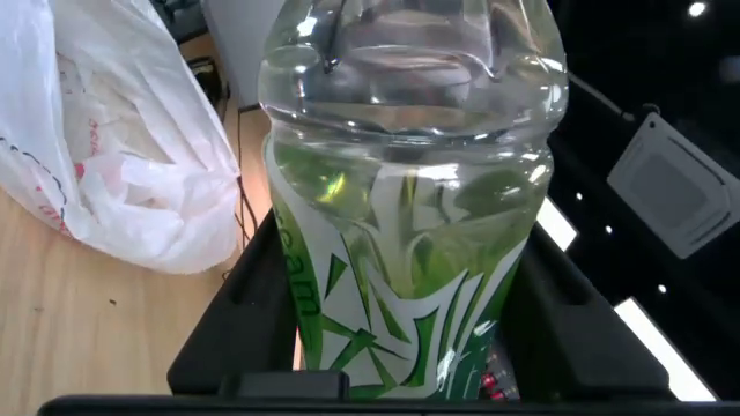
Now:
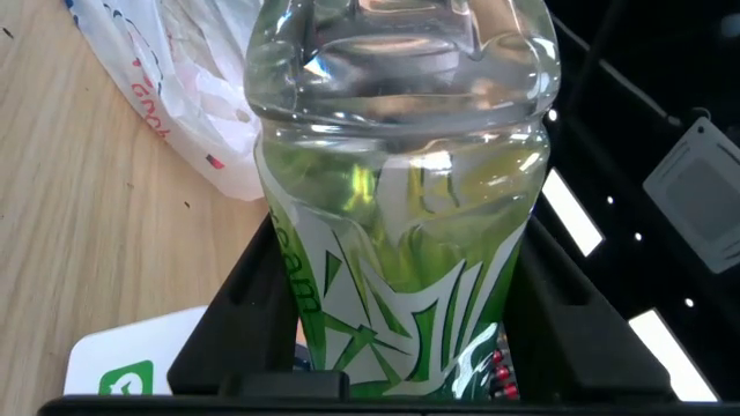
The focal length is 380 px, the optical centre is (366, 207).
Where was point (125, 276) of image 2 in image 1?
[29, 412]
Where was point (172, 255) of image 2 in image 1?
[91, 366]
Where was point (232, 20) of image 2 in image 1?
[164, 92]
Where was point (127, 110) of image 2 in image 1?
[37, 229]
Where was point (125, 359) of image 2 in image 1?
out of view
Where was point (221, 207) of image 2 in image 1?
[156, 289]
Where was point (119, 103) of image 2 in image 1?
[27, 225]
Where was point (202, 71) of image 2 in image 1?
[129, 158]
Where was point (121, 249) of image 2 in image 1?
[25, 383]
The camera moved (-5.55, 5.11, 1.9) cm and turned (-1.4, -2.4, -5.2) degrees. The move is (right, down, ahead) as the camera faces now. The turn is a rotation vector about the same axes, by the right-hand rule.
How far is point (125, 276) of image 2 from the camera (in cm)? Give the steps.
Same point in image 1: (29, 412)
Lens distortion: small
Corrected for the turn = (29, 412) rotated by (1.4, 2.4, 5.2) degrees = (44, 364)
Parallax in y = 364 − 276 = 88 px
Pixels from centre = 364 − 207 = 157 px
Depth = (focal length × move down − pixels from centre × move ahead) / parallax = (380 × 5.11 − 157 × 1.9) / 88 = (1941.8 − 298.3) / 88 = 1643.5 / 88 = 18.7 cm
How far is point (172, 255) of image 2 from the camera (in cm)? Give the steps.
Same point in image 1: (91, 366)
Lens distortion: small
Corrected for the turn = (91, 366) rotated by (1.4, 2.4, 5.2) degrees = (105, 327)
Parallax in y = 327 − 255 = 72 px
Pixels from centre = 327 − 207 = 120 px
Depth = (focal length × move down − pixels from centre × move ahead) / parallax = (380 × 5.11 − 120 × 1.9) / 72 = (1941.8 − 228) / 72 = 1713.8 / 72 = 23.8 cm
